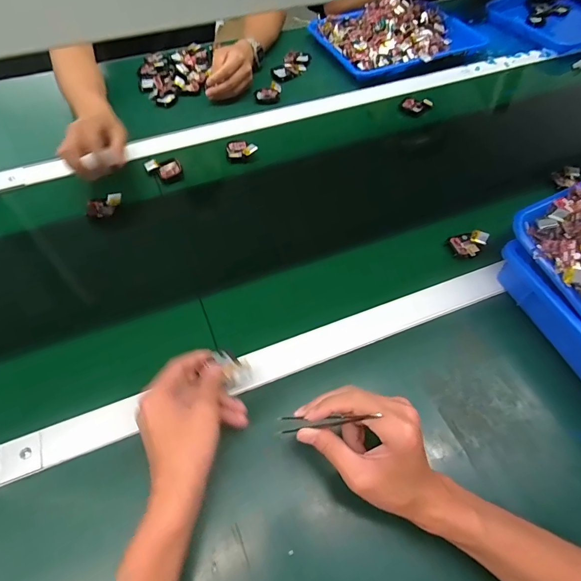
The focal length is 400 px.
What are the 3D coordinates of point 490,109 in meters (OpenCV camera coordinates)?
(1.112, -1.018, 2.223)

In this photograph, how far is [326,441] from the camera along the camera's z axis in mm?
358

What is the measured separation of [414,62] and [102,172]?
63.4cm

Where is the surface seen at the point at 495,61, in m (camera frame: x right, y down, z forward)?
(0.435, -0.488, 0.843)

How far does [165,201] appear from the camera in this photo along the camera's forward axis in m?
0.624

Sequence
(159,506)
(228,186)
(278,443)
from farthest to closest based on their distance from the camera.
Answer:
(228,186), (278,443), (159,506)

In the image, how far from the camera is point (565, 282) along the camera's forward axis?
0.442 m

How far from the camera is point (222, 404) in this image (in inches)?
15.90

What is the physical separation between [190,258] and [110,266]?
0.405 ft

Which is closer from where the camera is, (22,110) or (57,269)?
(57,269)

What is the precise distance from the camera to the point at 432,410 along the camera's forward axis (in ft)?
1.478

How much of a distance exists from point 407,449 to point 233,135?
54.4cm

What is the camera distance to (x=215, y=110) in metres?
0.737

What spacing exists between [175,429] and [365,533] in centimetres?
20.7

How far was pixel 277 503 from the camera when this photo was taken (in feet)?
1.296

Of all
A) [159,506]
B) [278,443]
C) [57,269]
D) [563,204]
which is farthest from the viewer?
[57,269]

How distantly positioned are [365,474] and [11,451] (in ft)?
1.166

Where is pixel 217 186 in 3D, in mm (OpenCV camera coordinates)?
(-120, -172, 641)

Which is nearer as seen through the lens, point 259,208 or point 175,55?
point 259,208

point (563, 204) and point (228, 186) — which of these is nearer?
point (563, 204)

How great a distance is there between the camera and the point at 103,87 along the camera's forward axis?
704 millimetres

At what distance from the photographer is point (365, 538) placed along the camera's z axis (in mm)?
387

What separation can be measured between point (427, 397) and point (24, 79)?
0.828m
